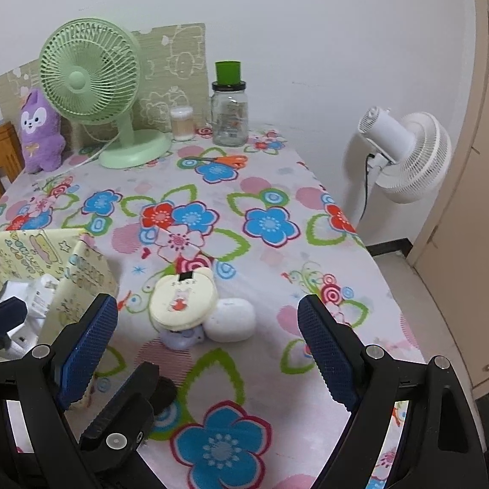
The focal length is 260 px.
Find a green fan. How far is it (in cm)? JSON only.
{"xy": [90, 81], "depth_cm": 35.9}
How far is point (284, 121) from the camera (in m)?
0.67
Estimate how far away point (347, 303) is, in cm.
25.7
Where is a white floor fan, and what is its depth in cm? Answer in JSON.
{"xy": [409, 157], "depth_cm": 52.0}
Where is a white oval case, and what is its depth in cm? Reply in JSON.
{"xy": [233, 319], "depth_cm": 23.9}
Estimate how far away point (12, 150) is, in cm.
56.6
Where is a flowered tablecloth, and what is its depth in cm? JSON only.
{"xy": [273, 383], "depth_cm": 20.4}
